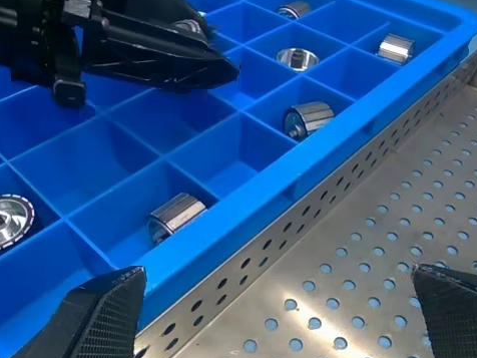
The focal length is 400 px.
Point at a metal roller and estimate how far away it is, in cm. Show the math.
Position in the image: (182, 209)
Edges: (149, 232), (196, 199)
Apparent size = sqrt((196 - 149)^2 + (232 - 199)^2) = 57 px
Real size ≈ 2.8 cm
Depth = focal length * real size / apparent size = 400 * 2.8 / 57 = 19.6 cm
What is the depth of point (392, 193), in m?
0.262
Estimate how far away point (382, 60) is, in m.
0.273
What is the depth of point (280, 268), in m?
0.218
